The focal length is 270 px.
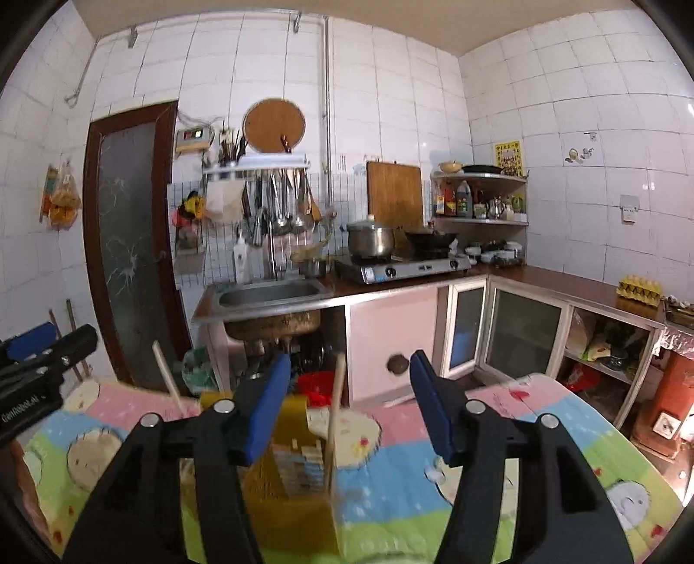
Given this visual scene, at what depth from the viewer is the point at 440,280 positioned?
1299 millimetres

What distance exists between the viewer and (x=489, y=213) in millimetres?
1640

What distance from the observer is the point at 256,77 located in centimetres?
119.5

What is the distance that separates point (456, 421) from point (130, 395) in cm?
60.1

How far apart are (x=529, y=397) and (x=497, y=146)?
2064mm

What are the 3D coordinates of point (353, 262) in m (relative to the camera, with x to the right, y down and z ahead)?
(0.028, -0.110, 1.320)

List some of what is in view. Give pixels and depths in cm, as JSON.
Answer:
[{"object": "pot", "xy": [371, 236], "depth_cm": 127.5}, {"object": "wok", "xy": [431, 239], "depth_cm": 139.9}]

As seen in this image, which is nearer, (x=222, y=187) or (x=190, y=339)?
(x=222, y=187)

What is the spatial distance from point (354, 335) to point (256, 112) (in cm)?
134.3

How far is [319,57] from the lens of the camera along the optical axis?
129.7cm

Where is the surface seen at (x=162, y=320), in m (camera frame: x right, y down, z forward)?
(-1.107, 0.214, 1.303)

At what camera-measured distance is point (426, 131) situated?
1.73 metres

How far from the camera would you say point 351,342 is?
1.20 m

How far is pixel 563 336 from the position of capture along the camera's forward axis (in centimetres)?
97.7

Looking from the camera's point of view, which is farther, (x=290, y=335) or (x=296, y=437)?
(x=290, y=335)

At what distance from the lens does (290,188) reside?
140.5 cm

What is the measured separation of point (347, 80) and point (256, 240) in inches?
48.53

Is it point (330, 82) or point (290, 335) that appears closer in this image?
point (290, 335)
